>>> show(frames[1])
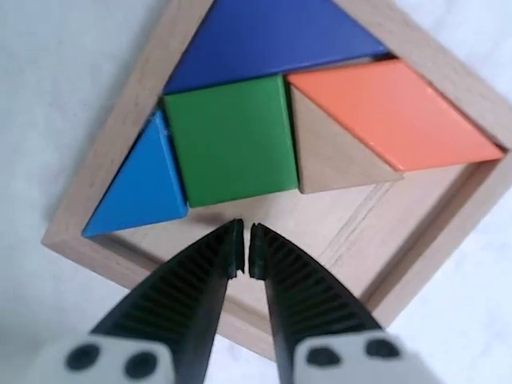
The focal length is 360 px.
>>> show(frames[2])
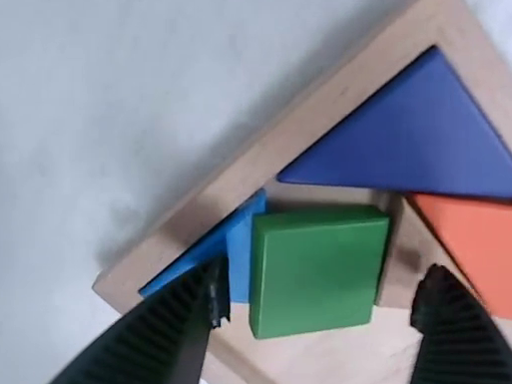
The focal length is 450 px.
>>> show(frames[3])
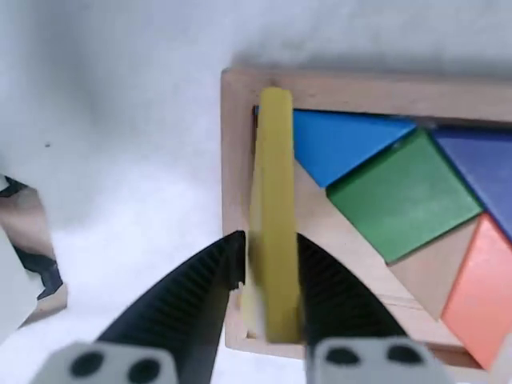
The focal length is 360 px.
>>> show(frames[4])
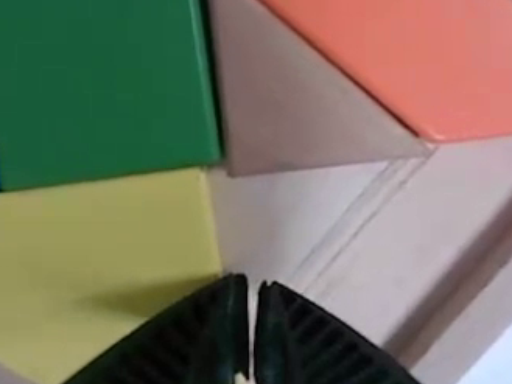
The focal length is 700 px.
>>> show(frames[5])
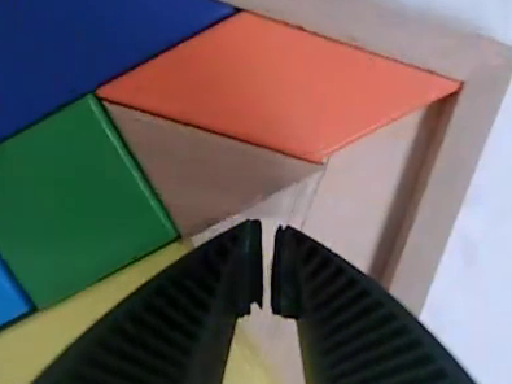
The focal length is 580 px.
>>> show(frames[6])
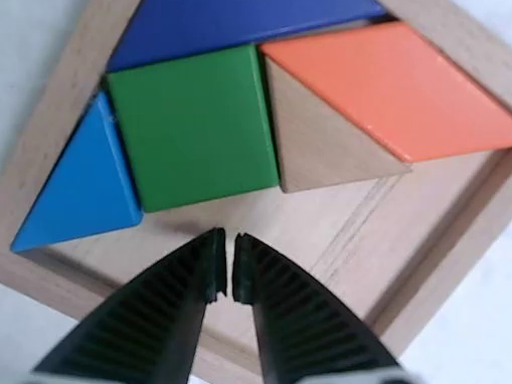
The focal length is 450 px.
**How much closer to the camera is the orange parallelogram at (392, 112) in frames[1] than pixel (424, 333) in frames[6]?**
1.2 in

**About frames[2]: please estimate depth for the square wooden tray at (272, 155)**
4.4 in

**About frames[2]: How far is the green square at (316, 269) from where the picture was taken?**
4.7 in

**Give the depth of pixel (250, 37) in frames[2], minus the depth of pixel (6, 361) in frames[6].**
-1.0 in

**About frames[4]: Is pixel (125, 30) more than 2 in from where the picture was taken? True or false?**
True

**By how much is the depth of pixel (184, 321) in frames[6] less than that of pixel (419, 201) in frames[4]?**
1.2 in

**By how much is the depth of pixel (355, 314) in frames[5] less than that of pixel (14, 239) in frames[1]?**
1.0 in

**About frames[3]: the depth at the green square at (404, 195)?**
4.7 in

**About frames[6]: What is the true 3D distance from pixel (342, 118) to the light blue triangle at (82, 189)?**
2.7 in

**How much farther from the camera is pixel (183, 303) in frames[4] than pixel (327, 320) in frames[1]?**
1.3 in

